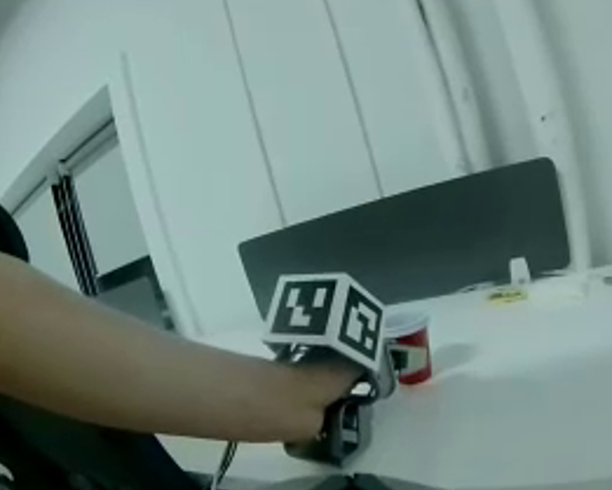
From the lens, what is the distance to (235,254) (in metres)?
1.166

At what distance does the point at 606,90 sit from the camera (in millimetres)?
636

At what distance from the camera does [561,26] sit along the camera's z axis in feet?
2.182

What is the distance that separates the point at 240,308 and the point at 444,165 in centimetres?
78.6

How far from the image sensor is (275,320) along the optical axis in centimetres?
29.4

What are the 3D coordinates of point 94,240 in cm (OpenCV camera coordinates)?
(-112.0, -5.2, 180.5)

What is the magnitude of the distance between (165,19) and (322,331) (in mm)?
1365

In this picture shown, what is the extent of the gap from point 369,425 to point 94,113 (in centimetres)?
173.0

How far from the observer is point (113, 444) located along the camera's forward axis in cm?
28.8

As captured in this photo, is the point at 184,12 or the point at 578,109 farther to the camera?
the point at 184,12

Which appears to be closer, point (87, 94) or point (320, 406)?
point (320, 406)

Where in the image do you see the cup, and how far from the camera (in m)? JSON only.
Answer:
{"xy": [413, 355], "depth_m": 0.373}

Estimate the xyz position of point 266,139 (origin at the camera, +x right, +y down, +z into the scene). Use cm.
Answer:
(-11.9, -31.2, 106.2)

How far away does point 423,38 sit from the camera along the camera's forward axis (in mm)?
747

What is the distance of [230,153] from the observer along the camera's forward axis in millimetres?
1122

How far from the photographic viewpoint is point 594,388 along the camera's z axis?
0.266 meters

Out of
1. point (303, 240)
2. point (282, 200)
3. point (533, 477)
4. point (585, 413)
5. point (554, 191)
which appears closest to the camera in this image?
point (533, 477)

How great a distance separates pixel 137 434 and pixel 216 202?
0.937 metres
